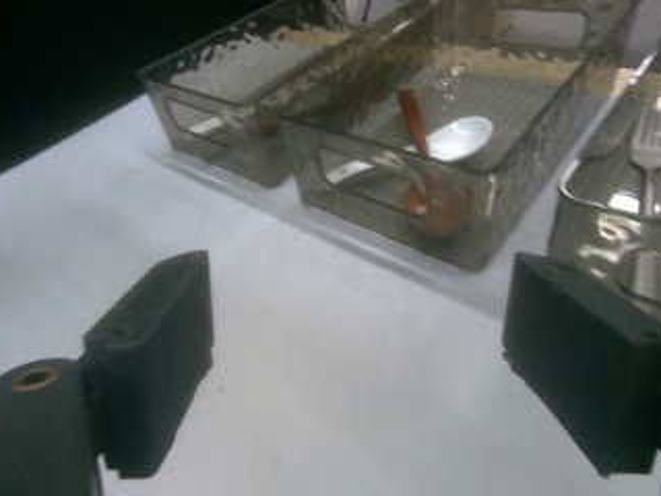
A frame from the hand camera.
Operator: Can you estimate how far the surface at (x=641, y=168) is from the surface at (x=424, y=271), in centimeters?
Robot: about 17.6 centimeters
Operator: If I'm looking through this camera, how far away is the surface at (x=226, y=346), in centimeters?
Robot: about 26.6 centimeters
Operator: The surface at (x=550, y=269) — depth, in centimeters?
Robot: about 8.6 centimeters
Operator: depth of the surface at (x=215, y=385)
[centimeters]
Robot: about 24.8 centimeters
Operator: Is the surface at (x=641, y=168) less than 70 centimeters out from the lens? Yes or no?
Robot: yes
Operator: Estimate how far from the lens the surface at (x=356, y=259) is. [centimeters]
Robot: about 30.0 centimeters
